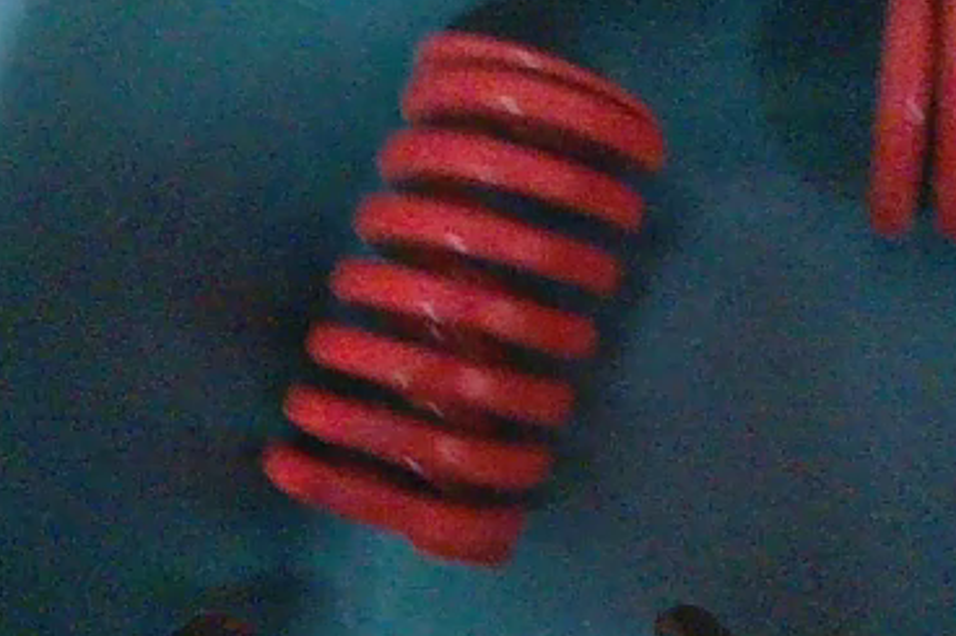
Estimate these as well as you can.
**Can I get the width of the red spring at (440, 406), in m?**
0.026 m

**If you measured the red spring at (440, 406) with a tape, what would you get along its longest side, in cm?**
5.1 cm

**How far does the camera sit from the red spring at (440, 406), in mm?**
103 mm

